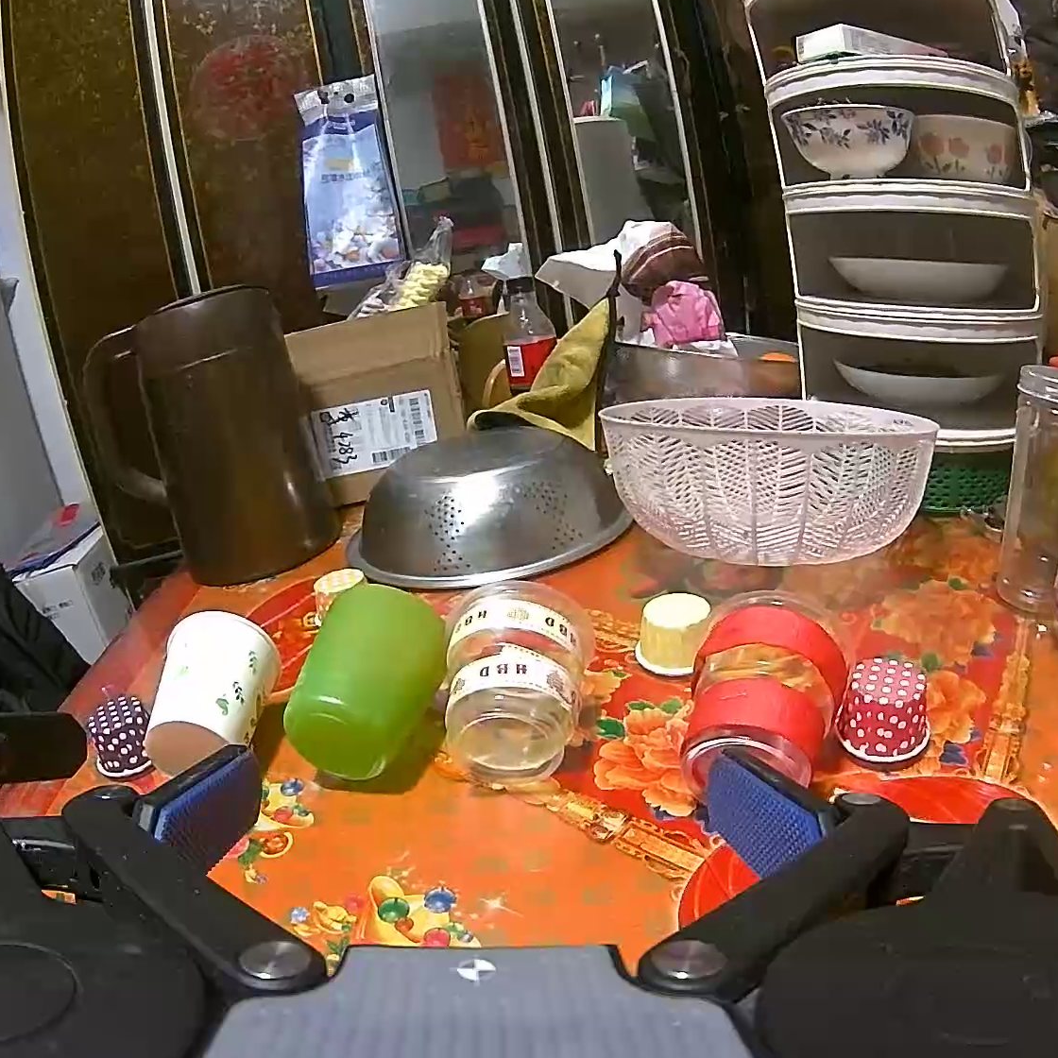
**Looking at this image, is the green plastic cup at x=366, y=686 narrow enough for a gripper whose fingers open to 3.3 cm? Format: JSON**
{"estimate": false}

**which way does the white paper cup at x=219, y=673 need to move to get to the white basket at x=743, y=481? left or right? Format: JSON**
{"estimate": "right"}

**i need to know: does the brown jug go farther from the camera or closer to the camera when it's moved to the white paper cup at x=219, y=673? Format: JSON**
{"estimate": "closer"}

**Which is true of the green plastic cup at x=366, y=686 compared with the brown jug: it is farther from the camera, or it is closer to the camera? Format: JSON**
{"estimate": "closer"}

